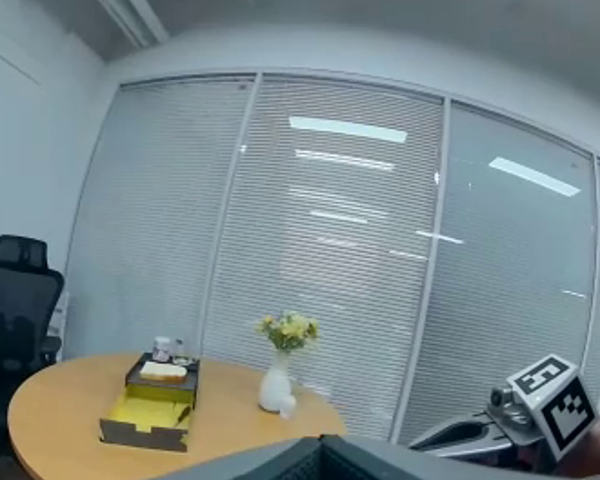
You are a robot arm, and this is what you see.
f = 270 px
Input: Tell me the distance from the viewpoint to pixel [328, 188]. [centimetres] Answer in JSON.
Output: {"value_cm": 141.8}
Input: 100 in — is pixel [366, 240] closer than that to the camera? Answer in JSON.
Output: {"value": true}
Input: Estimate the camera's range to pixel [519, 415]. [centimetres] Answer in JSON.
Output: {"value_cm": 18.4}
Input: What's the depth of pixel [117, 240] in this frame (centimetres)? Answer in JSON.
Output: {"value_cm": 153.1}
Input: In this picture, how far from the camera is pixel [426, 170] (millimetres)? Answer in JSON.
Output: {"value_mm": 1376}
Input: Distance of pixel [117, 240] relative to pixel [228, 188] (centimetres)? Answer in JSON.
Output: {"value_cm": 77.2}
